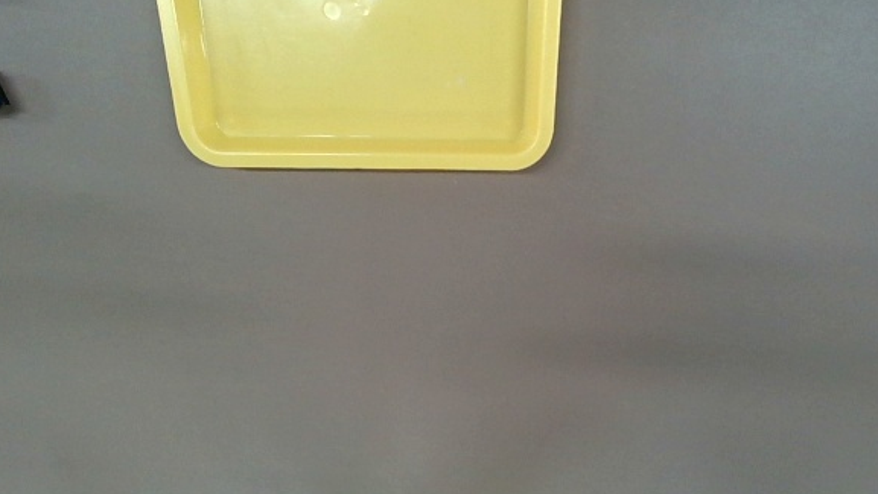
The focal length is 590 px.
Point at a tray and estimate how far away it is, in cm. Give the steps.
Position in the image: (321, 55)
Edges: (166, 56), (557, 56)
Size in the image = 557 - 166 = 391 px
Real size: about 33.3 cm
Distance from the camera = focal length * real size / size in the image = 590 * 33.3 / 391 = 50.2 cm
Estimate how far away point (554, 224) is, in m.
0.58
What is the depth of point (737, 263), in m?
0.60
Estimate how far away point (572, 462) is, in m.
0.69
